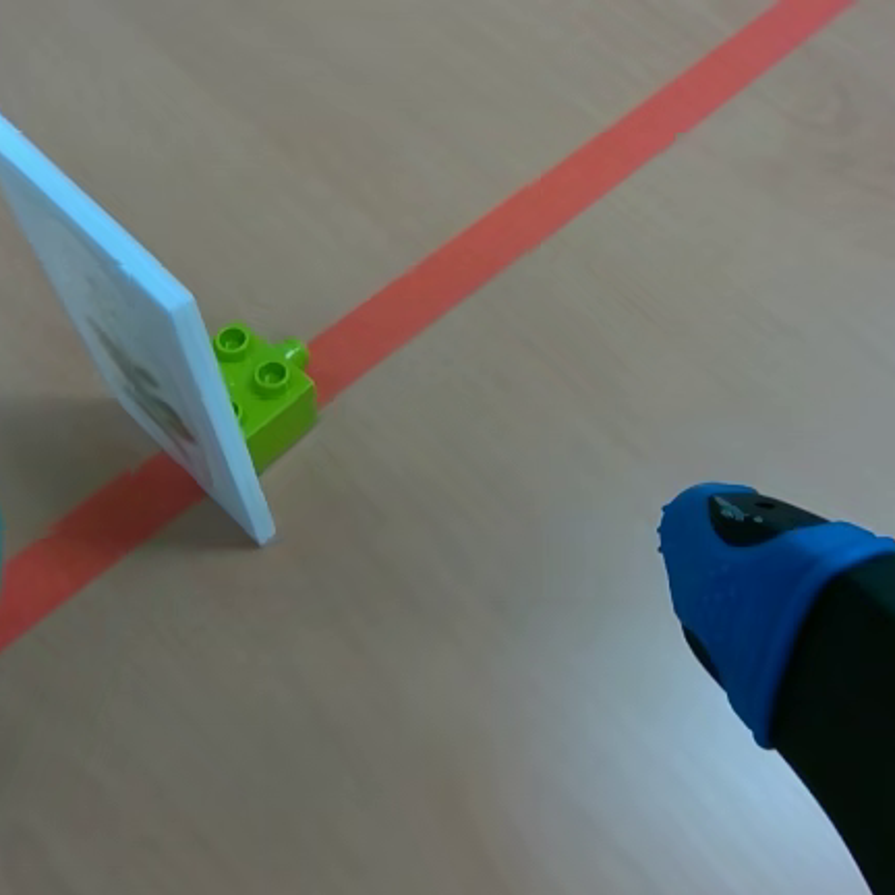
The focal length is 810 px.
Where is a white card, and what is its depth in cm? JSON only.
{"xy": [135, 315], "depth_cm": 15.2}
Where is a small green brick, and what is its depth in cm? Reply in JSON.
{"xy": [274, 394], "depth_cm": 21.5}
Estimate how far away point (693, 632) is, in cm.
10.6
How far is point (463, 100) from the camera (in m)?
0.289
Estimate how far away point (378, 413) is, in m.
0.236
